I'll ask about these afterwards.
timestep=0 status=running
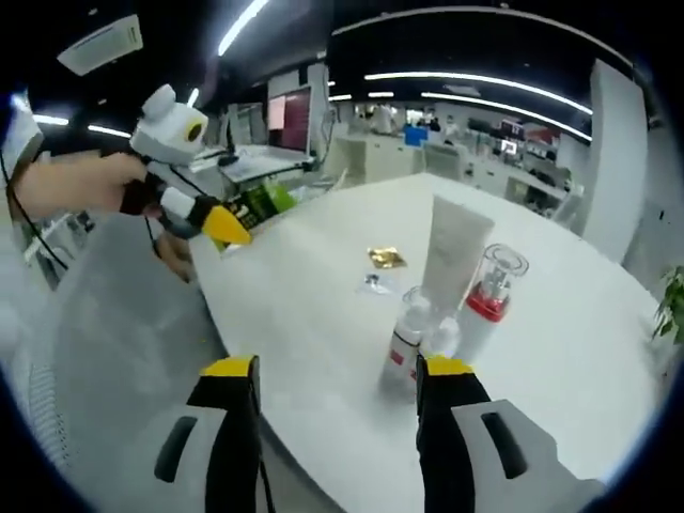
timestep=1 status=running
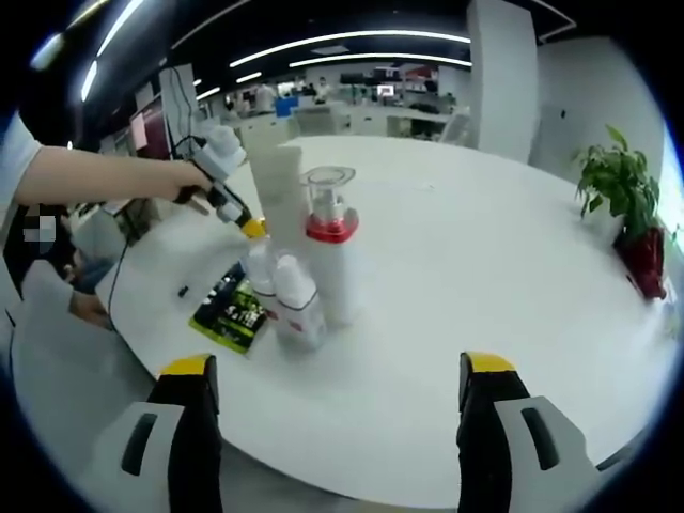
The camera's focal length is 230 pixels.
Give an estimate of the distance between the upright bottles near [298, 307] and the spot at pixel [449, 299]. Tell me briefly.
Best guess: 197 mm.

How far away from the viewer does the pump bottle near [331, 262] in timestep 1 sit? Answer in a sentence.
It's roughly 186 mm from the lens.

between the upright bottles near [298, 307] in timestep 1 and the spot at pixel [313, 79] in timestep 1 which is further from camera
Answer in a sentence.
The spot at pixel [313, 79] in timestep 1 is the farther one.

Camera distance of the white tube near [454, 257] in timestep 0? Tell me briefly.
About 182 mm.

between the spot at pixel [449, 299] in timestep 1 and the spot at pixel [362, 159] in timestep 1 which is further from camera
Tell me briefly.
Farther: the spot at pixel [362, 159] in timestep 1

